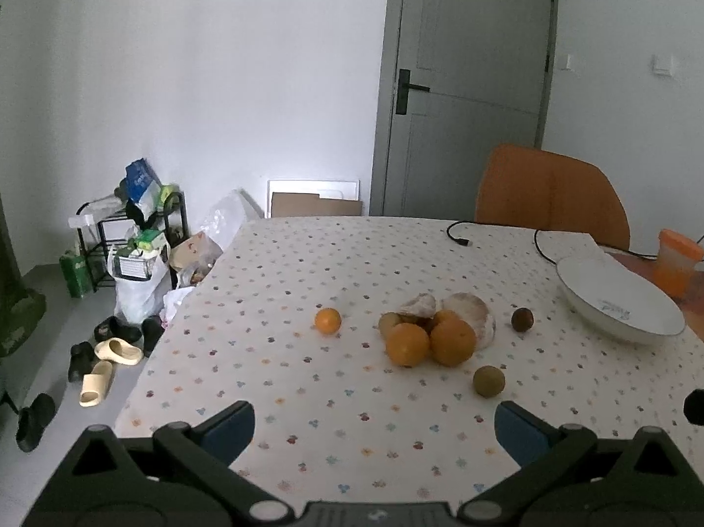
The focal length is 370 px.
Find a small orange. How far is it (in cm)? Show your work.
Location: (406, 342)
Endpoints: (386, 342), (429, 346)
Apparent size = √((429 − 386)² + (346 − 342)²) = 43 px
True size ≈ 3.6 cm
Depth = focal length × true size / apparent size = 370 × 3.6 / 43 = 31.0 cm
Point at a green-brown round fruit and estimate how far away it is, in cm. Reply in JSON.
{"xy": [488, 380], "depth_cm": 28.4}
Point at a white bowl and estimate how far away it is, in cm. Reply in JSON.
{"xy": [608, 294], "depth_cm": 45.9}
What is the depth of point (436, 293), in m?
0.430
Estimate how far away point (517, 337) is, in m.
0.367
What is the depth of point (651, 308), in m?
0.421
